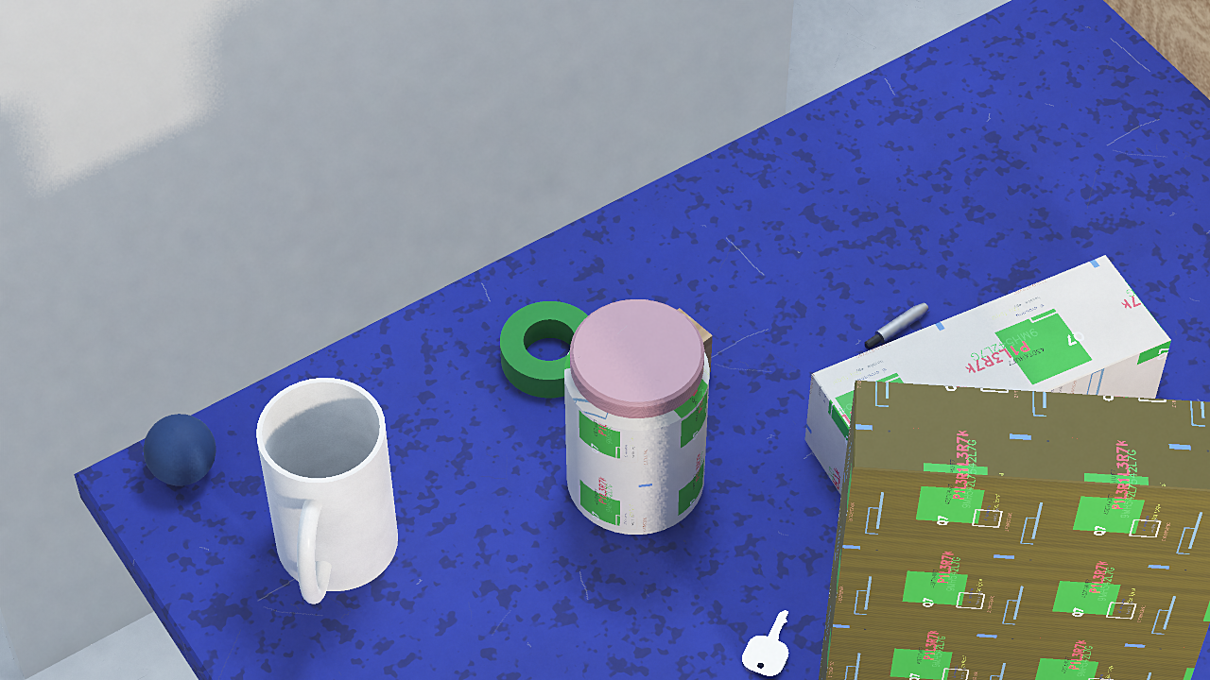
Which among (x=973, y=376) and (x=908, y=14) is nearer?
(x=973, y=376)

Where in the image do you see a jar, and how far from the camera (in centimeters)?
(636, 416), 149.5 centimeters

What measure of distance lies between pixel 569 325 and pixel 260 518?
0.23 m

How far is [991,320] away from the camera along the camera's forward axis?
1.60 metres

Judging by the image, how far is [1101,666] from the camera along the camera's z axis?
139.3 centimetres

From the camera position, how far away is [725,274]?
5.612 ft

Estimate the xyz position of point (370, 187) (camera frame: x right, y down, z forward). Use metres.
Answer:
(-0.187, -0.122, 2.145)

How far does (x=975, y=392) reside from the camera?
1294 mm

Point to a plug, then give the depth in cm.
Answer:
(897,325), 167.5 cm

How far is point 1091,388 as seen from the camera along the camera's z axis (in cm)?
159.2

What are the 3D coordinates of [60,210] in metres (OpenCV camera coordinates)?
(-0.395, -0.094, 1.954)

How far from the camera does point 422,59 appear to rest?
2071 mm

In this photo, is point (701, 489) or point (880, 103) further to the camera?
point (880, 103)

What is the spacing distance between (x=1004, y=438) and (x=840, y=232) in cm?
46.9

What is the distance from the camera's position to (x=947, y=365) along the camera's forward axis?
1.58 m

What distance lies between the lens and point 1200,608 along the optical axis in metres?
1.34

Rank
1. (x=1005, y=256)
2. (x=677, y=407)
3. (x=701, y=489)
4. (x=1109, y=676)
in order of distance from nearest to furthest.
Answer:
(x=1109, y=676) < (x=677, y=407) < (x=701, y=489) < (x=1005, y=256)

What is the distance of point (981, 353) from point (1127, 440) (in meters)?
0.31

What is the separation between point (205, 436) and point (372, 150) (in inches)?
22.17
